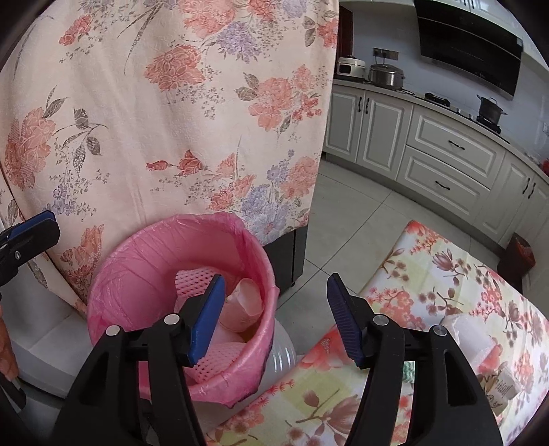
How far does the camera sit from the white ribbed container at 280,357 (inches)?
About 12.6 in.
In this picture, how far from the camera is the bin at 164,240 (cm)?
It's roughly 28.6 cm from the lens.
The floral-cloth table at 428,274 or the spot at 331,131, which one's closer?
The floral-cloth table at 428,274 is the nearer one.
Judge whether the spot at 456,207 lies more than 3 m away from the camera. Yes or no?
no
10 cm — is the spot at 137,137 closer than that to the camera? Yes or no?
no
